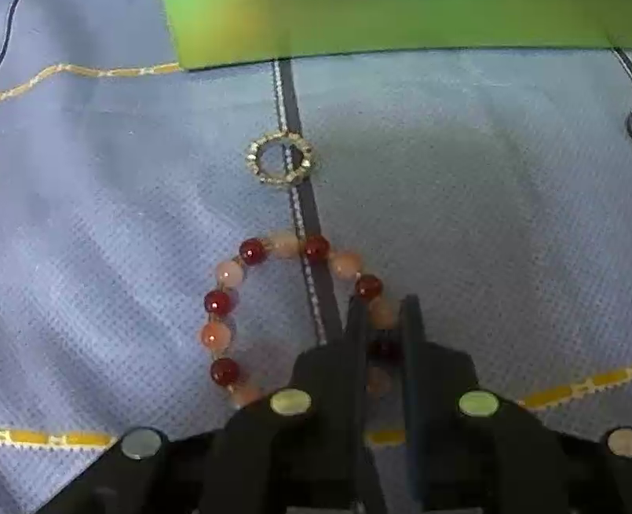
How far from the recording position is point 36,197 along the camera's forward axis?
16.0cm

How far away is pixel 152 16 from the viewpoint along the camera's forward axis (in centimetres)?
21.7

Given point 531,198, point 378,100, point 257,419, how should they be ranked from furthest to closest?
point 378,100
point 531,198
point 257,419

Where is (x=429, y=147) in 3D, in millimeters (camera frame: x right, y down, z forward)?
(40, -39, 166)

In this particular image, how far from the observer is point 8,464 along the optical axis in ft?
0.36

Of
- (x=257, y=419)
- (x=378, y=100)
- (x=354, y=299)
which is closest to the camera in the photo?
(x=257, y=419)

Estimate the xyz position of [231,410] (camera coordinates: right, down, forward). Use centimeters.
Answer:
(-2.3, 4.1, 12.4)

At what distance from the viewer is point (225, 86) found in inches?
7.33

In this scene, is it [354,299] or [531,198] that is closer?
[354,299]

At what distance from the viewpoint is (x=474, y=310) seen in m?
0.14

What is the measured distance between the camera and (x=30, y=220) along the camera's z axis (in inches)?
6.08

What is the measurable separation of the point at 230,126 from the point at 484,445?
0.469 feet

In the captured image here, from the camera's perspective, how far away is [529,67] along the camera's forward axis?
0.19 metres

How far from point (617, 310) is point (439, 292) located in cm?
5.9

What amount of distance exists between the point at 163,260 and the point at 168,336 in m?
0.03

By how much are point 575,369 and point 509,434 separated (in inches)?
2.80

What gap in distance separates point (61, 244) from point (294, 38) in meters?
0.12

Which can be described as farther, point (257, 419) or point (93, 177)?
point (93, 177)

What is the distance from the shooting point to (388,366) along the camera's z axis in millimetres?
128

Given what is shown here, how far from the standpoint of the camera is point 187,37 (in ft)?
0.57

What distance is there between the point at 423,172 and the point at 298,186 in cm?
4.3

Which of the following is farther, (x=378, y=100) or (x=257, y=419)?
(x=378, y=100)

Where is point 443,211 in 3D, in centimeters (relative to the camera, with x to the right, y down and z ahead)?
(4.1, -1.5, 15.2)
